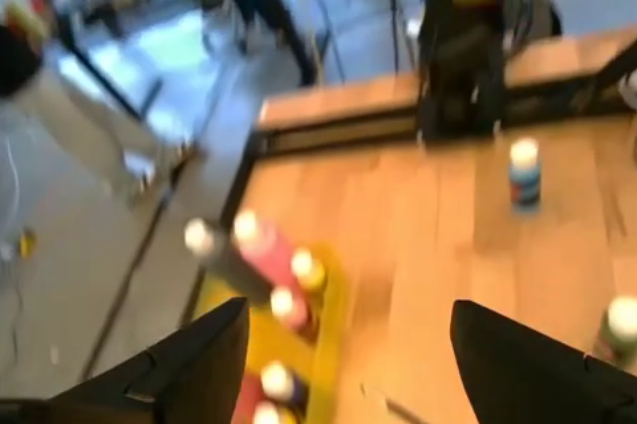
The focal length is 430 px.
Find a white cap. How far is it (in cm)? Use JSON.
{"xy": [628, 312], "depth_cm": 33.6}
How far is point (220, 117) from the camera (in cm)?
259.7
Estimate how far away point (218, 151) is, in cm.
241.6
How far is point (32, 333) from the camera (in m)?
2.17
